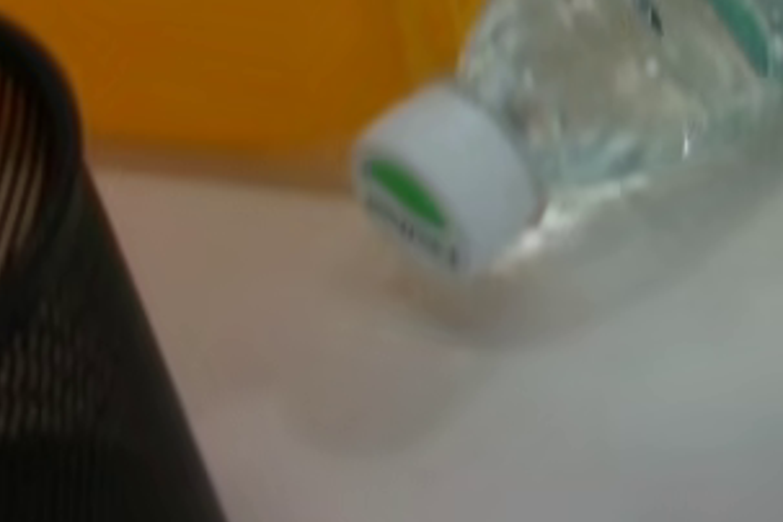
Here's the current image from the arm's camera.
- width (the white cap): 3.2 cm
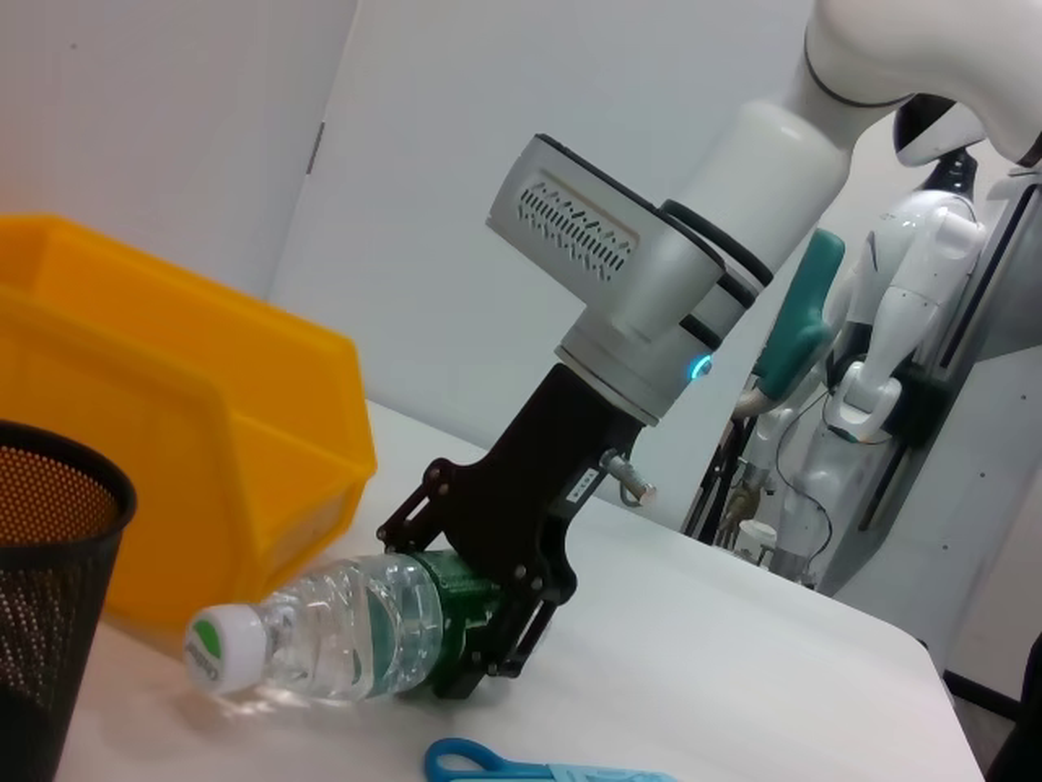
- width (the bottle): 5.6 cm
